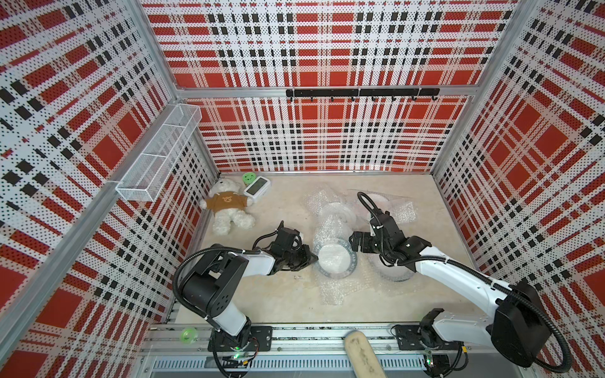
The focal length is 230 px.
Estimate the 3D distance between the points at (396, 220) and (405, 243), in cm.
41.1
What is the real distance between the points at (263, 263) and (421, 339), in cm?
55.3
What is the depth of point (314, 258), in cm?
90.4
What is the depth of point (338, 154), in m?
1.224
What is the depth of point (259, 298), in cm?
83.2
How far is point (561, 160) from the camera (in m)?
0.629
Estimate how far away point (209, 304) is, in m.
0.449
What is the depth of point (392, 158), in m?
1.229
